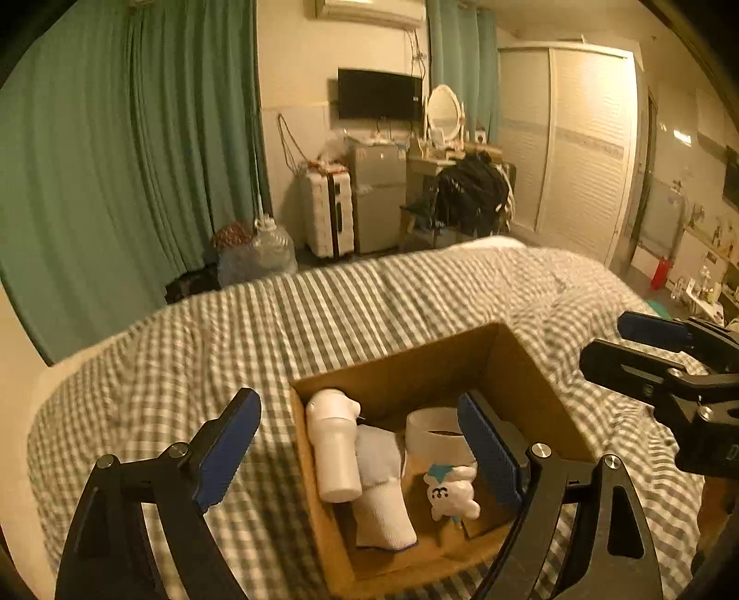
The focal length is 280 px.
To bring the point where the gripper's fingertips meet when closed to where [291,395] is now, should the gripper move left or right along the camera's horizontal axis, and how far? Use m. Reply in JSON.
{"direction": "left", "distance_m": 0.057}

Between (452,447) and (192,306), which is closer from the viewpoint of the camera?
(452,447)

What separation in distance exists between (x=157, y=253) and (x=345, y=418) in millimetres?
2063

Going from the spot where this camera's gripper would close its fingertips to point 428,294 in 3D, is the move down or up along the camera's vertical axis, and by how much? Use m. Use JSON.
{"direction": "up", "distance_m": 0.069}

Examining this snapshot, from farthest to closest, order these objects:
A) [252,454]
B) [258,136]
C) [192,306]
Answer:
[258,136]
[192,306]
[252,454]

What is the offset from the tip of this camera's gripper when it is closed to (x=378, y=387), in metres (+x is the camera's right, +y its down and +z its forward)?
(0.020, 0.035, 0.138)

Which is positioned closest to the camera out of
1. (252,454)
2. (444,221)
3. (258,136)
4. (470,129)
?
(252,454)

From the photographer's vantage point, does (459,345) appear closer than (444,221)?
Yes

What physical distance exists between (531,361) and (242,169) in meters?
2.195

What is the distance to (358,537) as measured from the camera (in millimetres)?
203

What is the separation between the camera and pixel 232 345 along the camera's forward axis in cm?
35.7

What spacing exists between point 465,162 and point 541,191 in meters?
1.402

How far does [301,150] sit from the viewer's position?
71.60 inches

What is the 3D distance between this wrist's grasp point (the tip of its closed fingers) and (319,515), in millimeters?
112

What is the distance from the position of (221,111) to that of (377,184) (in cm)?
131.9

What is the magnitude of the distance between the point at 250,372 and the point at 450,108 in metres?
2.642

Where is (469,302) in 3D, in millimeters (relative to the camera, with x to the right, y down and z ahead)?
(183, -22, 442)

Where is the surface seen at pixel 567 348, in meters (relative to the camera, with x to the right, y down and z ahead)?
(0.292, 0.046, 0.317)

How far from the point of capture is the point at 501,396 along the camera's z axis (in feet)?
0.930

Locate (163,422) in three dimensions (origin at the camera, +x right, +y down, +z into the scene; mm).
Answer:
(-196, 108, 220)

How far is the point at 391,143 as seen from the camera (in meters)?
1.698

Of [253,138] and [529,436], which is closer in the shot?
[529,436]

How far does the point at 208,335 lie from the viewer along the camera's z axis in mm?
352

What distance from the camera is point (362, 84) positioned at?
161.6 centimetres

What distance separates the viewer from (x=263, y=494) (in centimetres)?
22.9

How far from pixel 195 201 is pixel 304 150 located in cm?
90.9

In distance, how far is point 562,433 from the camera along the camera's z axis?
7.31 inches
